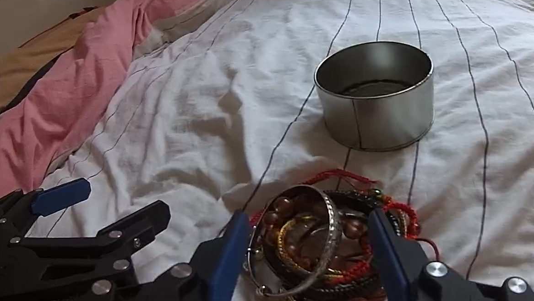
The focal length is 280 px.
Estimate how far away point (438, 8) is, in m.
0.410
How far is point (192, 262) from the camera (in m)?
0.083
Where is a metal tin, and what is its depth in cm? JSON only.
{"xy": [377, 103], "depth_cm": 18.8}
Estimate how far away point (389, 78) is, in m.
0.256
